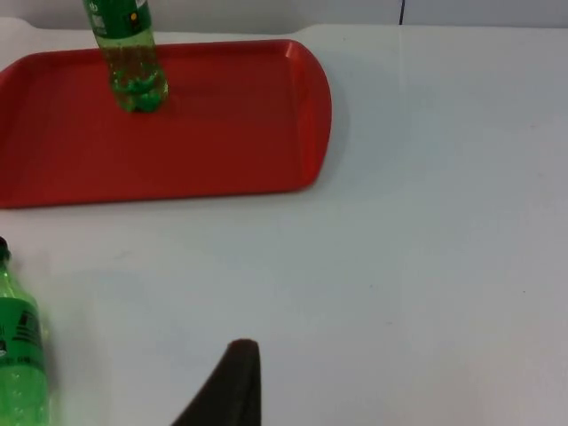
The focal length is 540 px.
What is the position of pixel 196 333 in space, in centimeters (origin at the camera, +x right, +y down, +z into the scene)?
(-7.0, 8.5, 43.7)

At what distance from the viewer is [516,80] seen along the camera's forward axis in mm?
635

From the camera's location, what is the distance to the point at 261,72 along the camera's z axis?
659 mm

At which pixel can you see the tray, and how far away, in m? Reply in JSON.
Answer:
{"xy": [222, 133], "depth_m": 0.589}

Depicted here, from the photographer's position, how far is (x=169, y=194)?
0.526m

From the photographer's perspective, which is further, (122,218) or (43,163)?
(43,163)

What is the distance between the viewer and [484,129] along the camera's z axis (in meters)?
0.583

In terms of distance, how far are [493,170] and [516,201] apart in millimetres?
42

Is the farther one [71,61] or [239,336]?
[71,61]

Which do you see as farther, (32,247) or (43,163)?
(43,163)

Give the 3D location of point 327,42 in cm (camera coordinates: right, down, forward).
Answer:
(5.8, -24.0, 69.8)

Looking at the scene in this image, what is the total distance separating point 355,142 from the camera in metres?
0.576

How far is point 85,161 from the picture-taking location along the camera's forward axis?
22.33 inches

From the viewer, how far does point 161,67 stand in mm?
607

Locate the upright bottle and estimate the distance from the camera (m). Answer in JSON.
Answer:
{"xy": [125, 53], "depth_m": 0.561}

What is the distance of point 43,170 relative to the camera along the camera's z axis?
1.835ft

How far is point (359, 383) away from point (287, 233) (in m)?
0.155

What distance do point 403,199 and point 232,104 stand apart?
0.755 ft

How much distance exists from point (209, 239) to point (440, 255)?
20.8 cm
